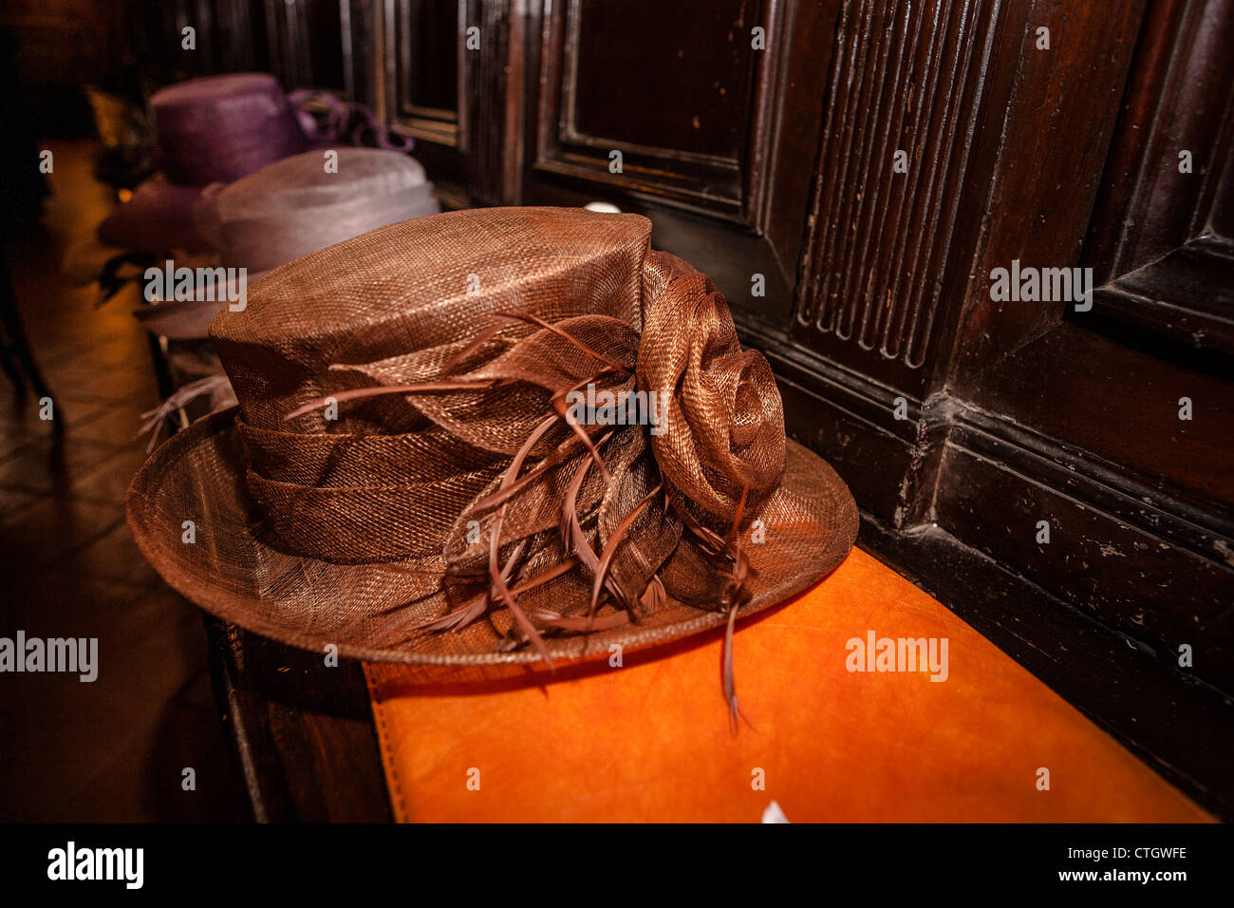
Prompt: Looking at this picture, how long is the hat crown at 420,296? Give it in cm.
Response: 21.2 centimetres

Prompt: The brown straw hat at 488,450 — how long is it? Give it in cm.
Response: 32.9 centimetres

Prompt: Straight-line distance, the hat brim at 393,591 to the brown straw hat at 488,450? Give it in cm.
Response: 8.8 centimetres

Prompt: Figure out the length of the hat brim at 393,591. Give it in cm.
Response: 34.8 centimetres

